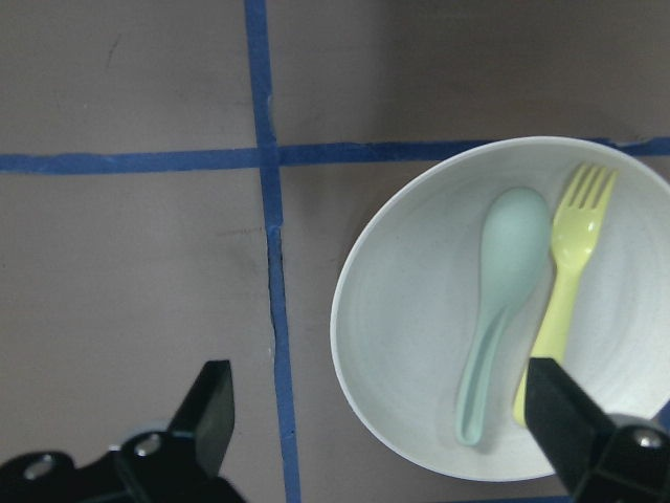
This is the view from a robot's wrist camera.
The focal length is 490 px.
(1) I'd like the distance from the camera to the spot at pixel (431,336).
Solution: 284 mm.
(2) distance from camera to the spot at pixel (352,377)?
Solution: 269 mm.
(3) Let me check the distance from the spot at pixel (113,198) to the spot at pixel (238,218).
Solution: 64 mm.
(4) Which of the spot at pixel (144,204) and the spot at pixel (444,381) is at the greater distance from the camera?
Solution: The spot at pixel (444,381).
